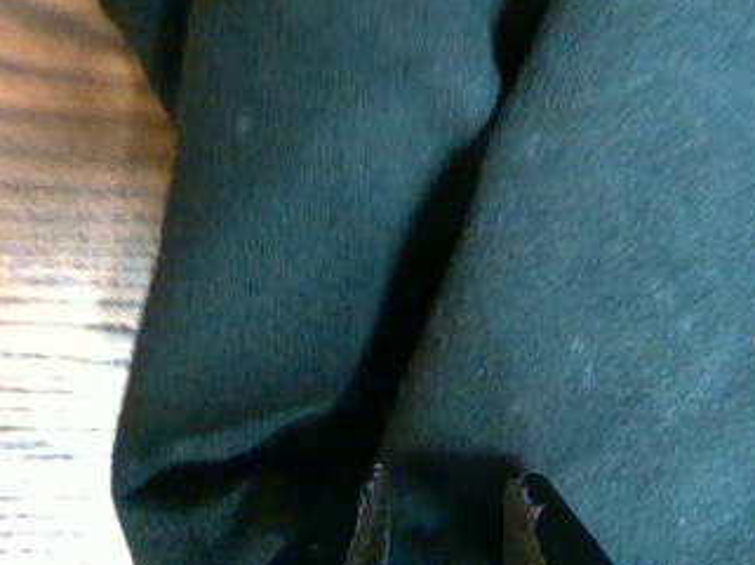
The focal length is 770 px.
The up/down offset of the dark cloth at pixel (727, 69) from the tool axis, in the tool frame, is 4.7 centimeters up.
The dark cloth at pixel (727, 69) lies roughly 6.7 centimeters from the fingertips.
